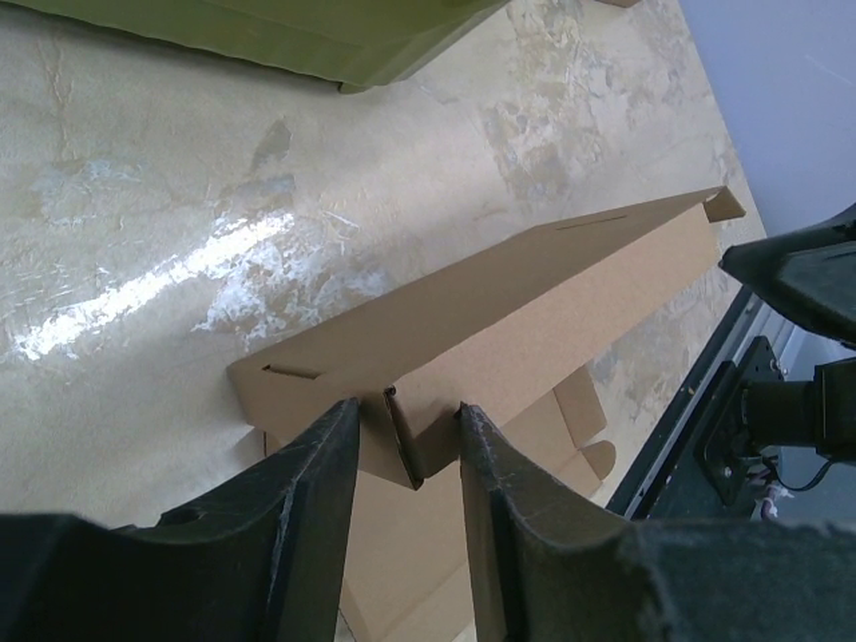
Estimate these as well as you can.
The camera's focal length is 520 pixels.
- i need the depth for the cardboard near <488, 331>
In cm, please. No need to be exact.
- 16 cm.
